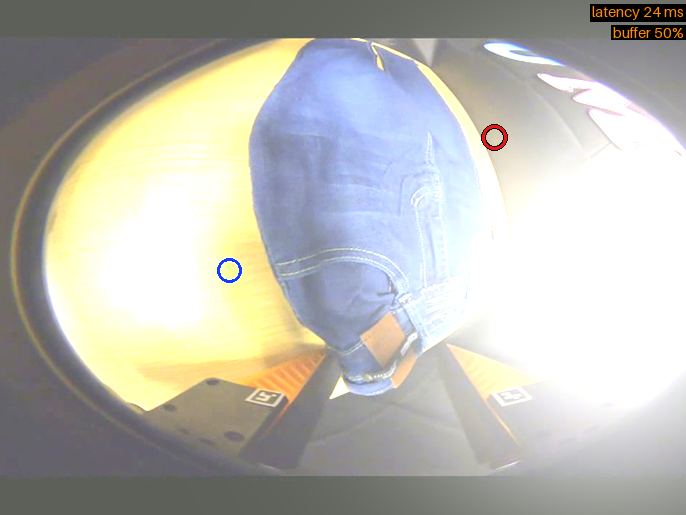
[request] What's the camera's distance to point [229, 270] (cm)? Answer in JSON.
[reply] {"value_cm": 12.1}
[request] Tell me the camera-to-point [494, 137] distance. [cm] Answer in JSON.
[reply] {"value_cm": 36.2}
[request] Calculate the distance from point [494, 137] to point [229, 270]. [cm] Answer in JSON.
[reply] {"value_cm": 55.8}
